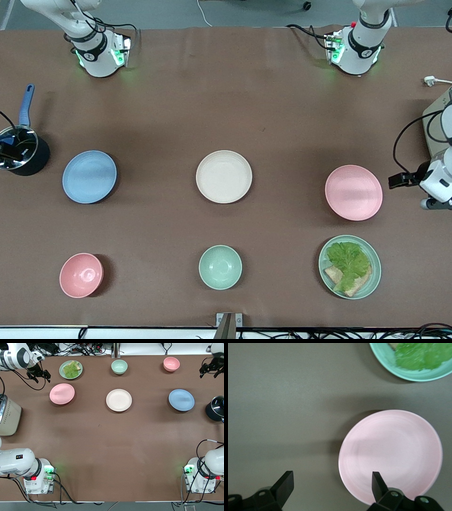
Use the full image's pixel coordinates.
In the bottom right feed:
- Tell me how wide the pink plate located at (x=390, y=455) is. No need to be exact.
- 0.20 meters or so.
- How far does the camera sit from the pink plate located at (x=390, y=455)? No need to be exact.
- Approximately 0.28 meters.
